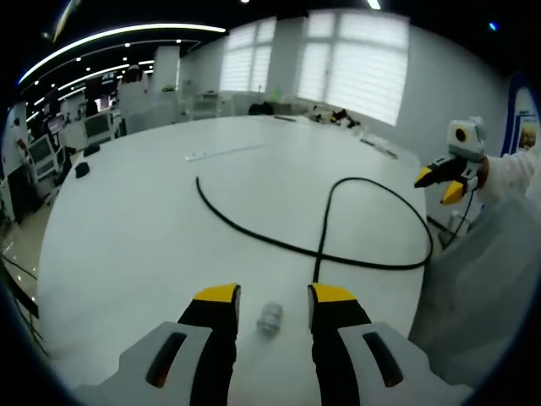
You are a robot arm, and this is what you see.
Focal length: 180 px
How far back is the point at (291, 75) relative to the point at (332, 189), as seen by the camera?
Answer: Seen from the camera, the point at (291, 75) lies further off than the point at (332, 189) by about 189 centimeters.
Along the viewing direction, how far away is the point at (410, 101)?
Answer: Seen from the camera, the point at (410, 101) lies at a depth of 139 centimeters.
Which is the more distant of the point at (336, 132) and the point at (193, 290)?
Answer: From the camera's viewpoint, the farther of the point at (336, 132) and the point at (193, 290) is the point at (336, 132).
